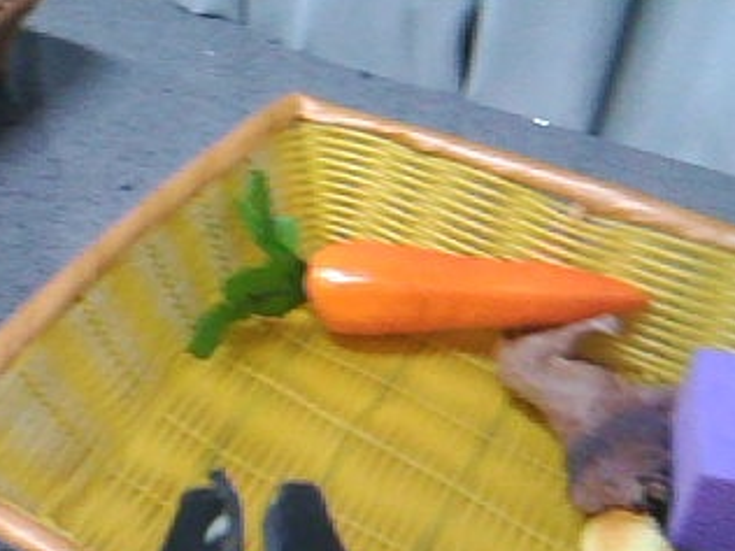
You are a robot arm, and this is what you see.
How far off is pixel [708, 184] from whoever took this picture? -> Estimated at 65.2 centimeters.
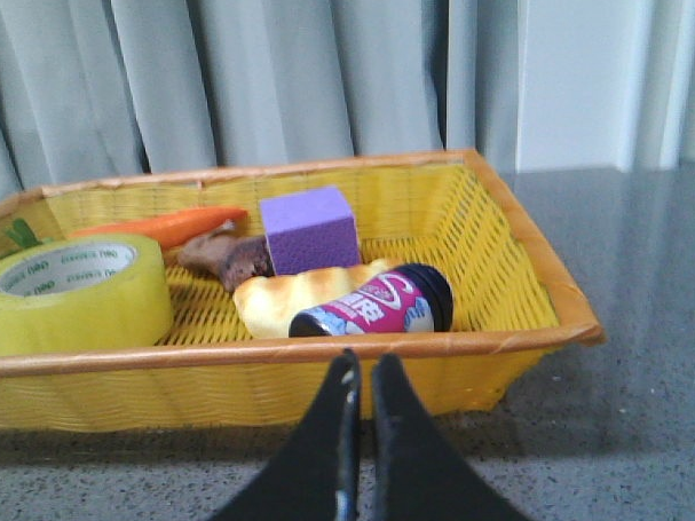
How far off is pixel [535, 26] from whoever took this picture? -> Estimated at 57.7 centimeters.
